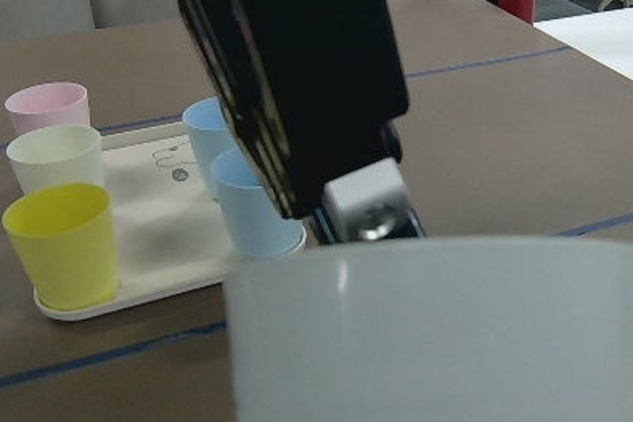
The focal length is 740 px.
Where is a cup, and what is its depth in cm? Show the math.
Pixel: (49, 243)
Edge pixels: (53, 187), (68, 309)
Apparent size = √((68 − 53)² + (309 − 187)²) = 123 px
Actual size ≈ 9.7 cm
Distance = focal length × actual size ÷ apparent size = 740 × 9.7 ÷ 123 = 58.4 cm
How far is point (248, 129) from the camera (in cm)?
24.1
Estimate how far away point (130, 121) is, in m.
0.894
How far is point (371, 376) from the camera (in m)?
0.133
